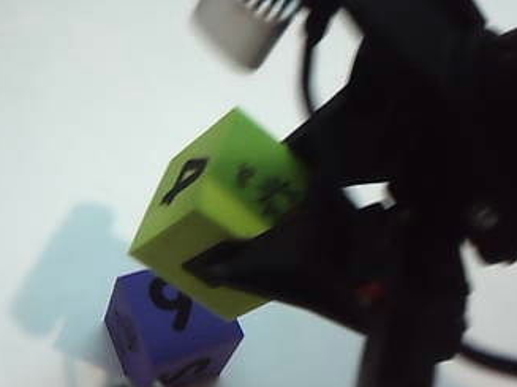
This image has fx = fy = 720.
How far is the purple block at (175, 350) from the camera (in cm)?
38.0
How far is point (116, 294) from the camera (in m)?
0.371
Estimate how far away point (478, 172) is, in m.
0.204
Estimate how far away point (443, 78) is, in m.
0.203
